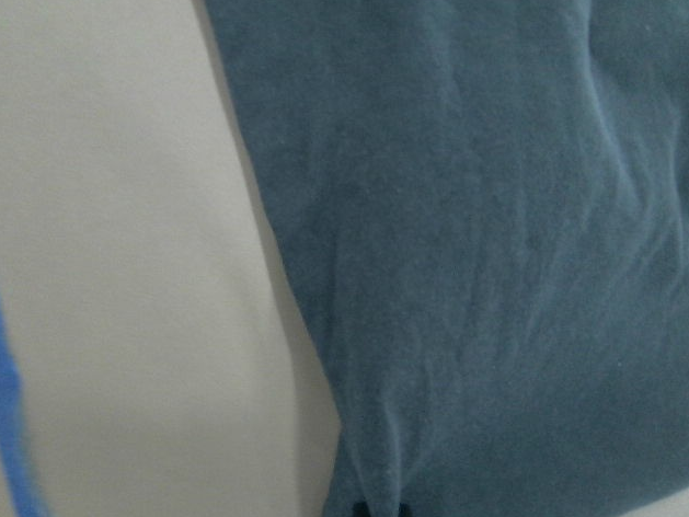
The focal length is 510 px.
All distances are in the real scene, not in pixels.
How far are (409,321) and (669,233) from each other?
0.333ft

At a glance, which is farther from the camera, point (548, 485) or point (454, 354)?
point (548, 485)

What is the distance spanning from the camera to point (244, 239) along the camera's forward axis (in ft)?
0.48

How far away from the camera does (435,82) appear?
0.14 m

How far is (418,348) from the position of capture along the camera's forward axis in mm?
148

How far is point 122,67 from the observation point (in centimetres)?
14.0

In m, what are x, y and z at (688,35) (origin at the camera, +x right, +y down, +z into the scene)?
(0.116, -0.075, 0.171)

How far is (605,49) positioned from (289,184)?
111mm

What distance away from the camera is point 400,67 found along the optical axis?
0.469 ft

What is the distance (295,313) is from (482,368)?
0.06m

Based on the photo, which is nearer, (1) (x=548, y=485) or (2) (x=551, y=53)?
(2) (x=551, y=53)

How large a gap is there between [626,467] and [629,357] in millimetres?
40

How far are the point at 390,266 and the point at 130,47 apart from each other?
0.09 m

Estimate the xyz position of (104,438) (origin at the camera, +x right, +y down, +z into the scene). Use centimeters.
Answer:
(-6.5, 4.9, 13.8)

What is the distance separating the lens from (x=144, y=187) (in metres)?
0.14

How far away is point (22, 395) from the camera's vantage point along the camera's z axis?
5.23 inches

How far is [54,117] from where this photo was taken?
136mm

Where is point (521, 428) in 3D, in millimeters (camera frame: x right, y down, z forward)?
(59, 56, 168)

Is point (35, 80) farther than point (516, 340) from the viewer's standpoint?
No

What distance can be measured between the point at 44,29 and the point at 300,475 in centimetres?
14.3

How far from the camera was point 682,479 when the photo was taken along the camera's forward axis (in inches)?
7.34
